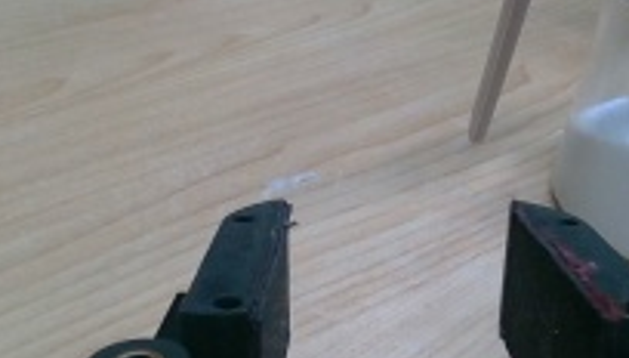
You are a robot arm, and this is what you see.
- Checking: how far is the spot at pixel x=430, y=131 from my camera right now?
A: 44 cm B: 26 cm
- B
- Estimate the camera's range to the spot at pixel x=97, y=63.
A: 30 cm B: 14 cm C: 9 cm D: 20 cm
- A
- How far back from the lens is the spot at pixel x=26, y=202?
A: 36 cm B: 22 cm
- B
